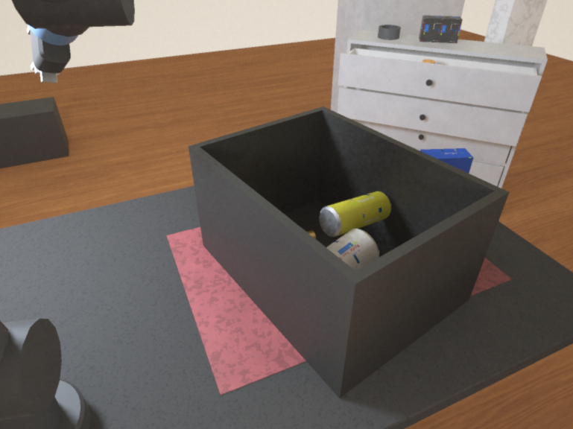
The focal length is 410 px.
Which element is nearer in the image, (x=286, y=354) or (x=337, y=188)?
(x=286, y=354)

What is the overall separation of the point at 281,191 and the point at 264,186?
0.051 meters

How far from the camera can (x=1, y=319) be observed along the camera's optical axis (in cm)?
67.8

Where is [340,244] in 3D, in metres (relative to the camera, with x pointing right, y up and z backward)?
(0.088, -0.049, -0.668)

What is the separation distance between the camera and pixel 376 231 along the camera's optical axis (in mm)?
825

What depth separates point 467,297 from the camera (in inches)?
27.60

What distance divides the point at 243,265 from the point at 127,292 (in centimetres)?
21.8

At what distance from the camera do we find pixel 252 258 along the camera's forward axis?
0.642 m

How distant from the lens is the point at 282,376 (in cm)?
59.6

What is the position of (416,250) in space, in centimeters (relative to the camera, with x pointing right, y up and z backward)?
(15.3, -4.3, -49.0)

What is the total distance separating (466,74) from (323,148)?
3.737 ft

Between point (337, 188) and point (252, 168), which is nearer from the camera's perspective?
point (252, 168)

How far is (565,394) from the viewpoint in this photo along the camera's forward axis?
55.44 inches

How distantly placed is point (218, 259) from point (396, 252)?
0.395 meters

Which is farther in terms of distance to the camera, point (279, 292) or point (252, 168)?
point (252, 168)

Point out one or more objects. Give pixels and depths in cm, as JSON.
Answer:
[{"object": "can", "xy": [354, 213], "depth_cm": 69.9}]

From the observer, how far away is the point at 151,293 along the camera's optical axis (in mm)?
724

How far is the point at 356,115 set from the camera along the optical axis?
78.98 inches
